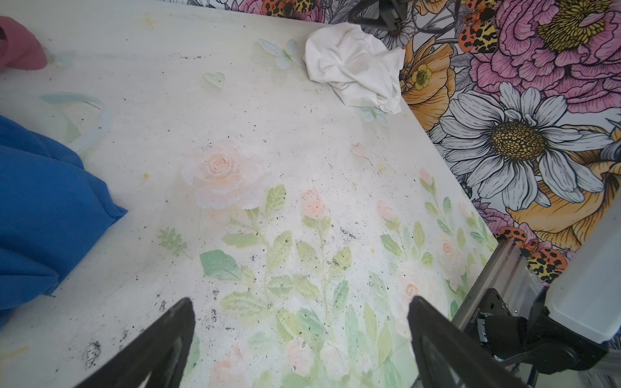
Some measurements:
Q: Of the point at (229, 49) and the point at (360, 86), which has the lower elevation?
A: The point at (229, 49) is lower.
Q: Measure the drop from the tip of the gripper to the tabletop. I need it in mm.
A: The drop is 194 millimetres.
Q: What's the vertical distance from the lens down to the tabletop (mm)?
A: The camera is at 292 millimetres.
